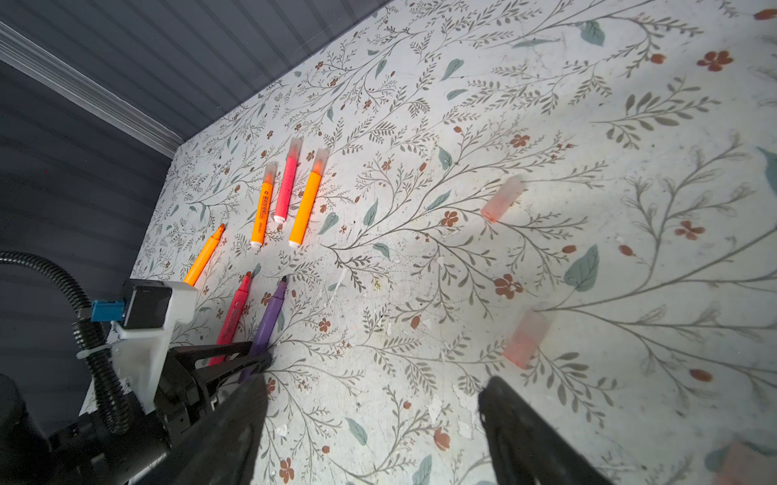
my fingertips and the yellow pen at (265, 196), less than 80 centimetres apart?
Yes
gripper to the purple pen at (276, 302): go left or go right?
For the purple pen at (276, 302), it's left.
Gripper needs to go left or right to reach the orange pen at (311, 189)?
My answer: left.
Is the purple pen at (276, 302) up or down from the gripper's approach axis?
For pointing at the purple pen at (276, 302), the required vertical shift in the gripper's frame is down.
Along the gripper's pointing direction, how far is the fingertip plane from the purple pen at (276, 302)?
Looks like 19.4 centimetres.
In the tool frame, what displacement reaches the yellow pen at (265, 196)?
Shift 15.9 centimetres to the left, 4.6 centimetres down and 33.3 centimetres forward.
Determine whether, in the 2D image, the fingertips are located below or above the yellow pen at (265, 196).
The fingertips appear below the yellow pen at (265, 196) in the 2D image.
